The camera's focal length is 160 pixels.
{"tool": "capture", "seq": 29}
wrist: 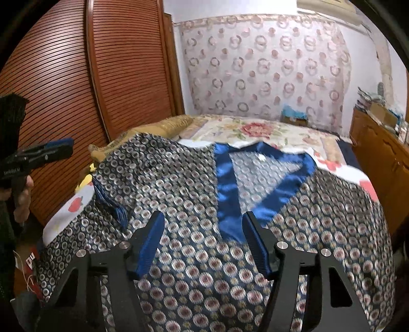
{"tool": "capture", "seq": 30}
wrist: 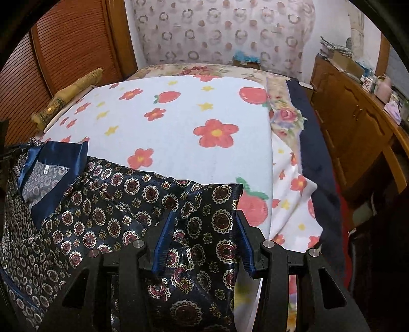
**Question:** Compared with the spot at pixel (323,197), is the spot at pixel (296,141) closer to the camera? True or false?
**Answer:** false

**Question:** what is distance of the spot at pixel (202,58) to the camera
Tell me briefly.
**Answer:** 1601 millimetres from the camera.

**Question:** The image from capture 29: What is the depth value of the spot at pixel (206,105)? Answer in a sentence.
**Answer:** The camera is 2127 millimetres from the spot at pixel (206,105).

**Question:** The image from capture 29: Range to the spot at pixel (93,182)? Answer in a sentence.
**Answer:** It's about 271 millimetres away.

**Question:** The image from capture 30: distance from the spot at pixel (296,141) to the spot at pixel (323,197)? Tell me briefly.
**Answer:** About 245 millimetres.

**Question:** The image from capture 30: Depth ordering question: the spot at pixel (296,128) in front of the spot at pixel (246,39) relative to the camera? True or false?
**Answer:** true

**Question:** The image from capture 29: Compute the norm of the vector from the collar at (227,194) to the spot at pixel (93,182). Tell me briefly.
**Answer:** approx 272 millimetres

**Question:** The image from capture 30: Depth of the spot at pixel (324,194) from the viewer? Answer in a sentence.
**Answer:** It's 415 millimetres away.

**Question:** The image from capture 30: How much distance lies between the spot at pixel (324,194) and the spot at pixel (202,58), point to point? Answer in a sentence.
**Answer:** The distance is about 1958 millimetres.

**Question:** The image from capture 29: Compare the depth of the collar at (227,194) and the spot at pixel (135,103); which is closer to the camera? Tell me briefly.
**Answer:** The collar at (227,194).

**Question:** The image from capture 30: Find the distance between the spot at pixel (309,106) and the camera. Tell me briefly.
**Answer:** 738 millimetres from the camera.

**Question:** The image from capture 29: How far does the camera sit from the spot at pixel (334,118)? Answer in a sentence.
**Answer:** I'd say 1367 millimetres.

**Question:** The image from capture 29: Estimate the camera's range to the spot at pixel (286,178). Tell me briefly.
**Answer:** Looks like 278 millimetres.

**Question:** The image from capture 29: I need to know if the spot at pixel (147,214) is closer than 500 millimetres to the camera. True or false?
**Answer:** true

